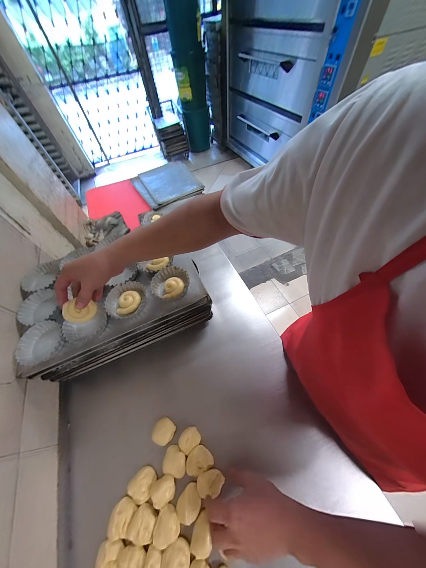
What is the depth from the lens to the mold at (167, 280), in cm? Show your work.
Edges: (150, 282), (189, 282)
Actual span parallel to the image plane ≈ 9.9 cm
Span in pixels = 189 − 150 = 39 px
Focal length ≈ 190 px
Depth = focal length × actual span ÷ span in pixels = 190 × 9.9 ÷ 39 = 48.2 cm
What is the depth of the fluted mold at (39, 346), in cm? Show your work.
Edges: (15, 354), (61, 333)
Actual span parallel to the image plane ≈ 11.8 cm
Span in pixels = √((61 − 15)² + (354 − 333)²) = 51 px
Depth = focal length × actual span ÷ span in pixels = 190 × 11.8 ÷ 51 = 44.0 cm
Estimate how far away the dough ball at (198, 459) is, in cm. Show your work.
Edges: (186, 473), (212, 455)
Actual span parallel to the image plane ≈ 6.9 cm
Span in pixels = √((212 − 186)² + (473 − 455)²) = 32 px
Depth = focal length × actual span ÷ span in pixels = 190 × 6.9 ÷ 32 = 41.0 cm
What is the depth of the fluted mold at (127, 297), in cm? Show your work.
Edges: (104, 302), (145, 302)
Actual span parallel to the image plane ≈ 10.5 cm
Span in pixels = 145 − 104 = 41 px
Depth = focal length × actual span ÷ span in pixels = 190 × 10.5 ÷ 41 = 48.7 cm
